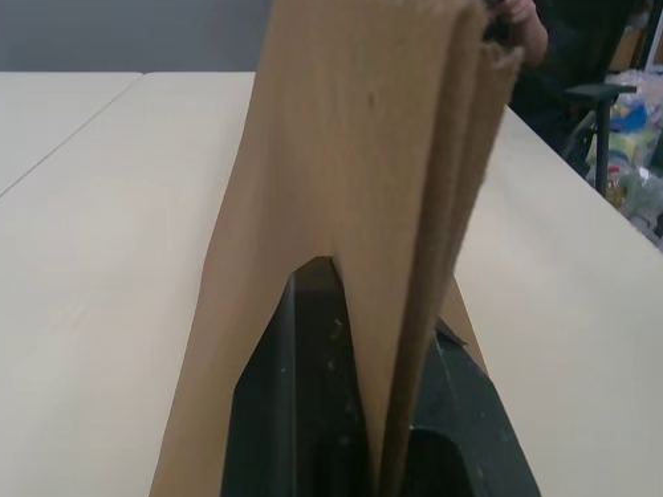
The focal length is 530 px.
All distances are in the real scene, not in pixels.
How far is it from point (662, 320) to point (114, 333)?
0.796 feet

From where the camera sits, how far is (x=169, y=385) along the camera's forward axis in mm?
198

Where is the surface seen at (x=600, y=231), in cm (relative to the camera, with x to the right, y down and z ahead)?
(15.5, -1.0, 31.1)

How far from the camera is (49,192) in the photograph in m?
0.332

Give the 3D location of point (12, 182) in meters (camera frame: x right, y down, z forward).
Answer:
(-0.219, -0.046, 0.346)

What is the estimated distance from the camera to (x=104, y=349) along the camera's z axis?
0.213m

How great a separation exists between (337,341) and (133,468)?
13.1 cm

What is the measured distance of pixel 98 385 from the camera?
0.644 feet

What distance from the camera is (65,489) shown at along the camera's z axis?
0.161m

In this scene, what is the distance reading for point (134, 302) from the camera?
9.34 inches

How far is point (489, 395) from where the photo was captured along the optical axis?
6.8 cm

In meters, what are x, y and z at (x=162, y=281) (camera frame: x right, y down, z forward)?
(-0.082, 0.016, 0.251)

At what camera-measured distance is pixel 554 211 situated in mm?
329

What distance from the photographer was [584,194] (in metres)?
0.351

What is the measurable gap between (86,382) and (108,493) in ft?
0.168
